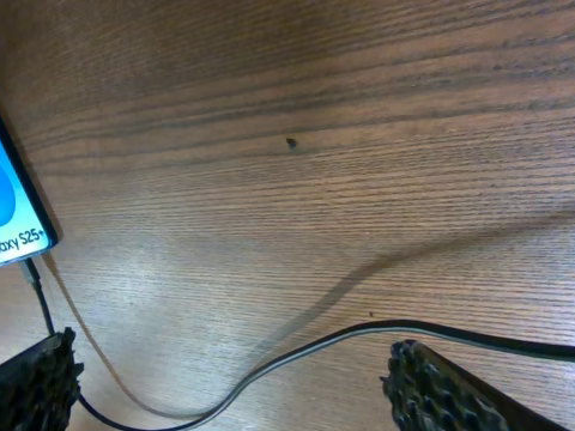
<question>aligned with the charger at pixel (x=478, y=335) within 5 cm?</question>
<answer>no</answer>
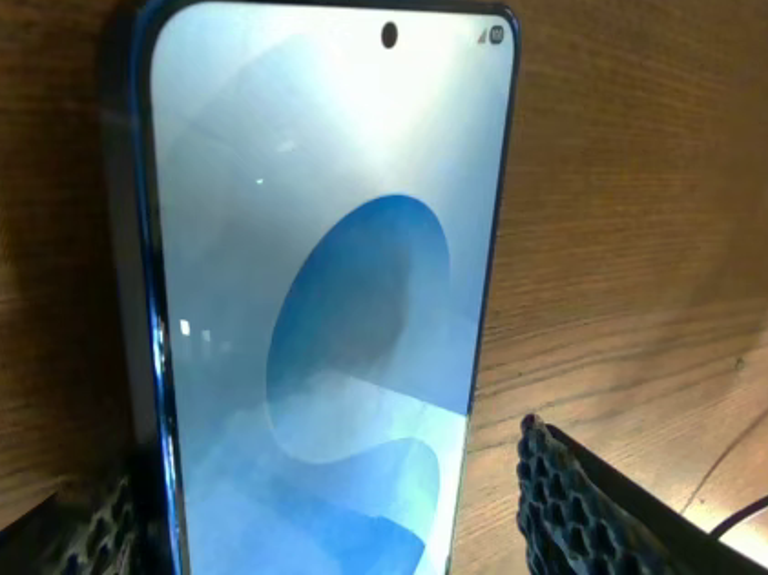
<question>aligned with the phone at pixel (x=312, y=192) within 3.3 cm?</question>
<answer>no</answer>
